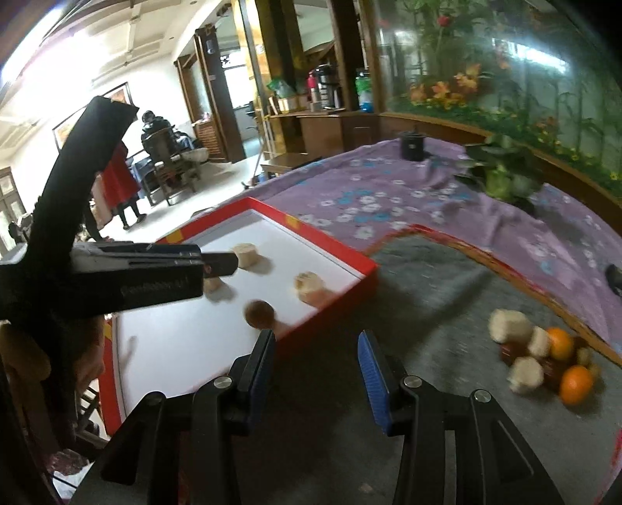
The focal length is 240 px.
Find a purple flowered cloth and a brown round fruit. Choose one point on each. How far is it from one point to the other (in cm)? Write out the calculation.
Purple flowered cloth: pixel (361, 195), depth ≈ 35.9 cm
Brown round fruit: pixel (257, 311), depth ≈ 18.0 cm
Difference in the image plane ≈ 19.5 cm
Depth difference = 35.9 - 18.0 = 17.9 cm
Distance = sqrt(difference in the image plane^2 + depth difference^2) = sqrt(19.5^2 + 17.9^2) = 26.5 cm
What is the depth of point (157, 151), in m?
2.148
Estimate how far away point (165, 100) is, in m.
2.912
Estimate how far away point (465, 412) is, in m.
0.057
